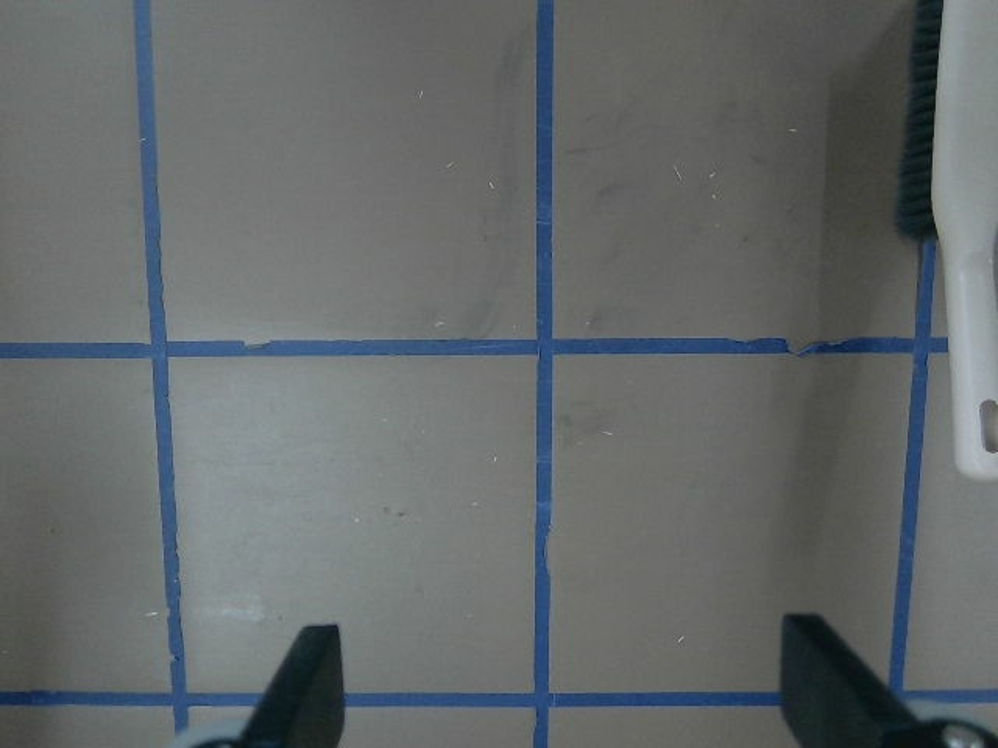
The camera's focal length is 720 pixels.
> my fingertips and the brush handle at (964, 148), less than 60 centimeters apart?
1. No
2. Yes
2
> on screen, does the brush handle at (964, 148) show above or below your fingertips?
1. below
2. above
2
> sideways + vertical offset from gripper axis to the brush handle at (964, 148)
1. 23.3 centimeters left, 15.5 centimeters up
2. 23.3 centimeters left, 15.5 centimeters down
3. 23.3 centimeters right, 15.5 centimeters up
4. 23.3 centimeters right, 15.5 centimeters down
3
